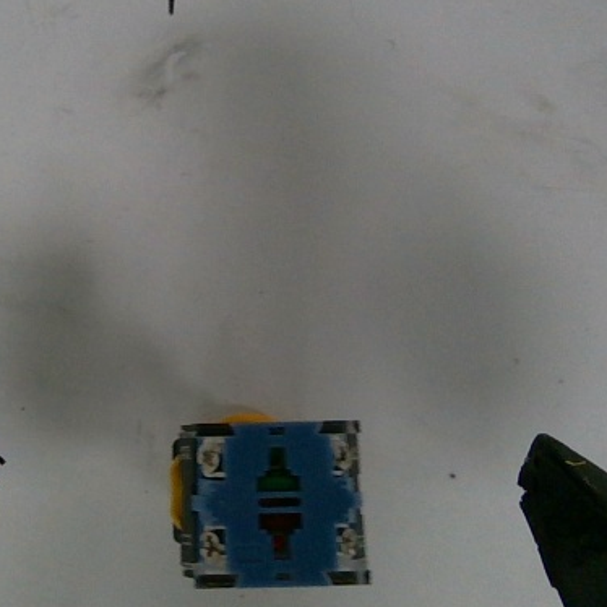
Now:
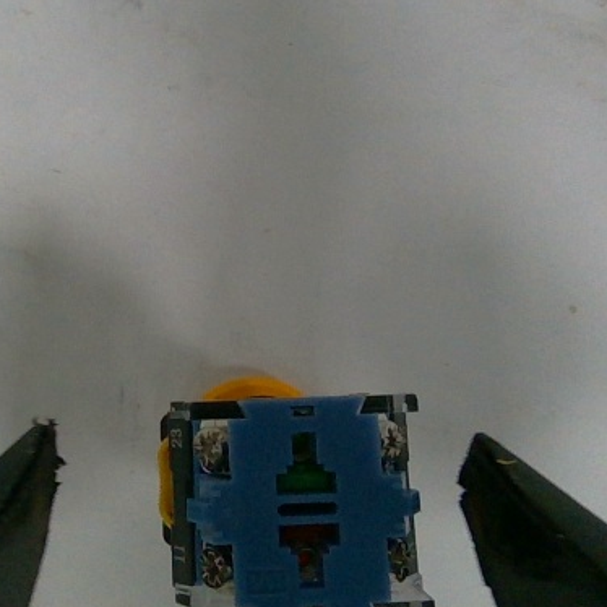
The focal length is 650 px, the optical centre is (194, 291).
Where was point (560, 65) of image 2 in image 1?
[506, 158]
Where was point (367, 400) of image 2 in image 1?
[324, 423]
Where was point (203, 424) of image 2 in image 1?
[205, 440]
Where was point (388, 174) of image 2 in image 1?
[362, 247]
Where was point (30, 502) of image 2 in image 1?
on the gripper
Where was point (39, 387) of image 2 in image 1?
[71, 419]
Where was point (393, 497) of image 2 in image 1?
[340, 495]
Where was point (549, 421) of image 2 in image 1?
[496, 454]
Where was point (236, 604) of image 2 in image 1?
[227, 570]
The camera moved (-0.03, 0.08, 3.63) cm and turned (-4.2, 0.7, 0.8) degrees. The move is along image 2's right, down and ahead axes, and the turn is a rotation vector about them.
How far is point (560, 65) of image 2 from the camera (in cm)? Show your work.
In image 1: (506, 158)
Lens distortion: small
With the camera's turn undone = (506, 158) rotated by (4.2, -0.7, -0.8) degrees = (500, 104)
Disparity in x = 500 - 560 = -60 px
Pixels from centre = 500 - 194 = 306 px
Depth = (focal length · move right - pixels from centre · move ahead) / disparity = (650 · (-0.03) - 306 · 3.63) / (-60) = (-19.5 - 1110.78) / (-60) = -1130.28 / (-60) = 18.8 cm
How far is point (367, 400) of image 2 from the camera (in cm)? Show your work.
In image 1: (324, 423)
Lens distortion: small
With the camera's turn undone = (324, 423) rotated by (4.2, -0.7, -0.8) degrees = (316, 372)
Disparity in x = 316 - 367 = -51 px
Pixels from centre = 316 - 194 = 122 px
Depth = (focal length · move right - pixels from centre · move ahead) / disparity = (650 · (-0.03) - 122 · 3.63) / (-51) = (-19.5 - 442.86) / (-51) = -462.36 / (-51) = 9.1 cm
